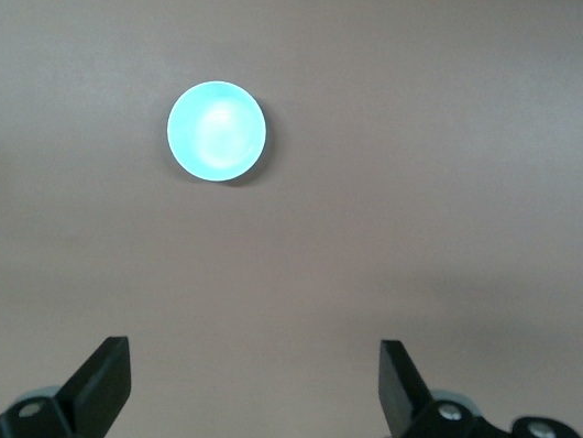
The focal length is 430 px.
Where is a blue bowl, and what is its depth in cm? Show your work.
Position in the image: (216, 131)
Edge pixels: (217, 81), (217, 181)
Size in the image = 181 - 81 = 100 px
Real size: about 12.2 cm
Depth = focal length * real size / size in the image = 430 * 12.2 / 100 = 52.5 cm
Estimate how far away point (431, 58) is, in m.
0.544
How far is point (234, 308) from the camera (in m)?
0.577
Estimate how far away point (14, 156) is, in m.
0.569
